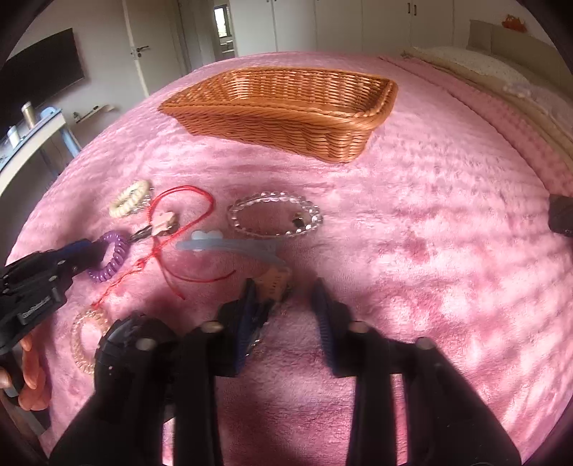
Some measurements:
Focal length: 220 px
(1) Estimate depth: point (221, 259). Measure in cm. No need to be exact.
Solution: 14 centimeters
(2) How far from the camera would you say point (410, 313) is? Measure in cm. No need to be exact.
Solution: 11 centimeters
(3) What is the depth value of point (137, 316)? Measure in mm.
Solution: 111 millimeters
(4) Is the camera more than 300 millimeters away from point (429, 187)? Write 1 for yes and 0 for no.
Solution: 0
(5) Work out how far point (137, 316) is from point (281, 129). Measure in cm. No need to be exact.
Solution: 19 centimeters
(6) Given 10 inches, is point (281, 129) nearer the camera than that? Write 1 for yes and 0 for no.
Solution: 1
